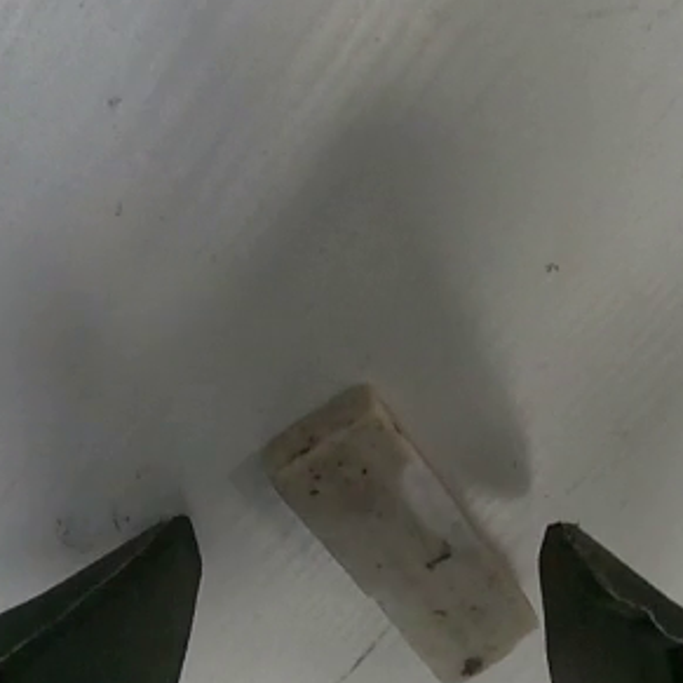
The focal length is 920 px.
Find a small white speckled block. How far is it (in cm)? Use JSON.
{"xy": [353, 479], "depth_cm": 13.8}
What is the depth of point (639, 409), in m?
0.154
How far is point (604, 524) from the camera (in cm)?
16.3
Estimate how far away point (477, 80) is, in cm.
12.4
